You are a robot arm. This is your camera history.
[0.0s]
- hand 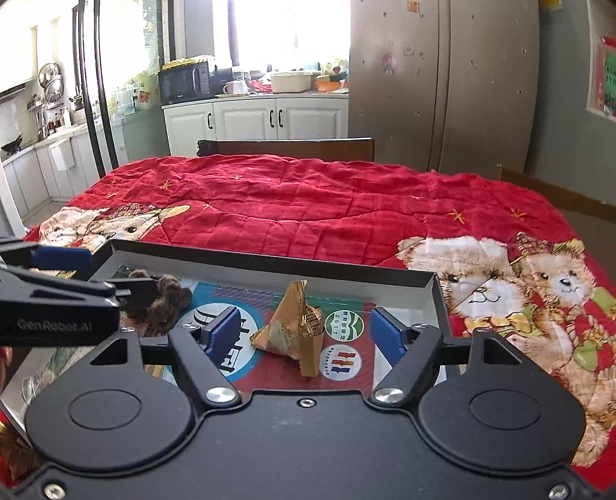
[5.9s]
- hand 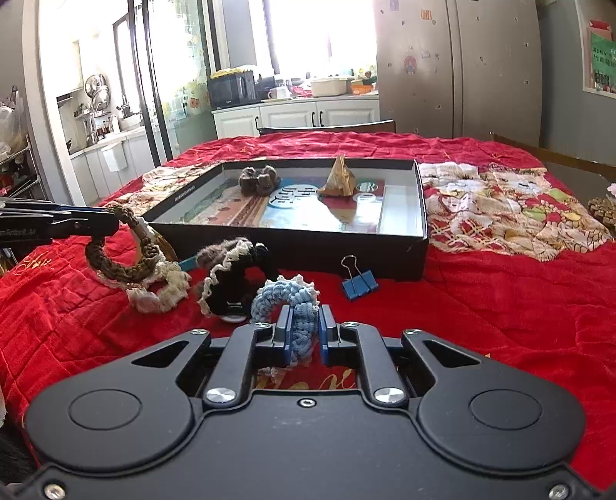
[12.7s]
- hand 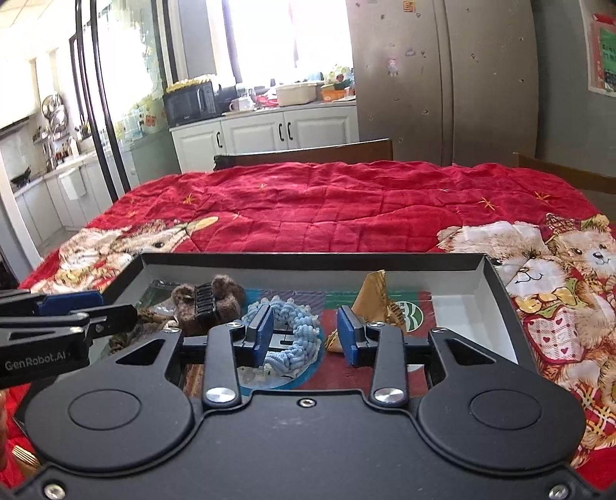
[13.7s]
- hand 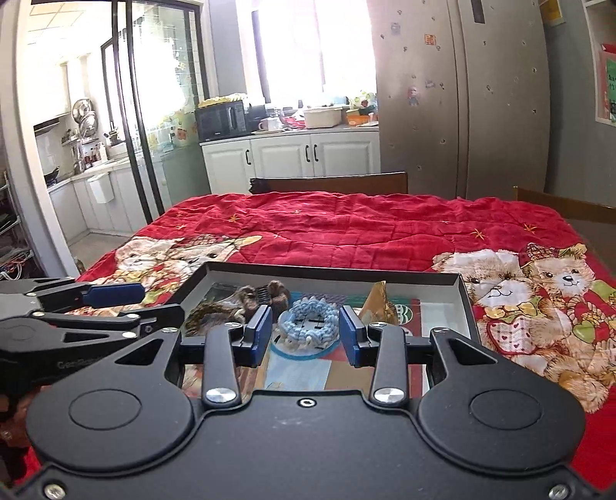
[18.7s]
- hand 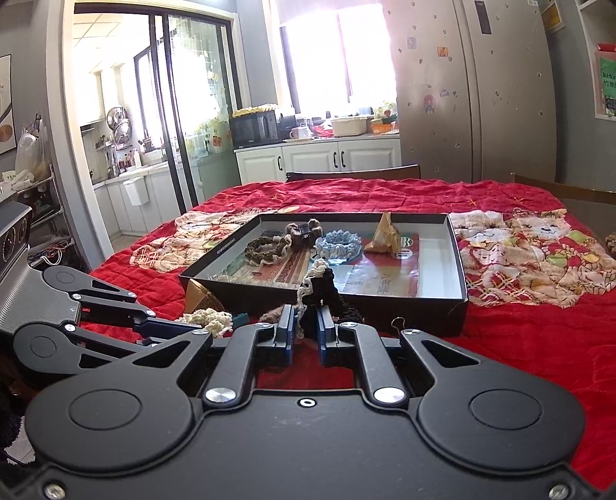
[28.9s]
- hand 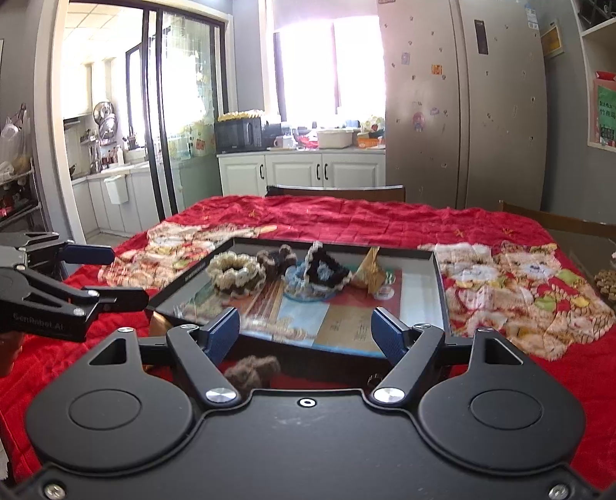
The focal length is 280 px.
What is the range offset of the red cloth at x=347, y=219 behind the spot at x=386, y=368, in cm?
40.7 centimetres
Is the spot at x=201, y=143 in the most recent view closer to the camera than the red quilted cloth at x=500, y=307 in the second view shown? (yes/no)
no
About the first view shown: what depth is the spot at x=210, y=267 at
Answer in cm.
24.7 centimetres
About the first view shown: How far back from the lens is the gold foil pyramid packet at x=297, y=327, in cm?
17.3 centimetres
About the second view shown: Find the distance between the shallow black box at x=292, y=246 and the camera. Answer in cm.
24.6 centimetres
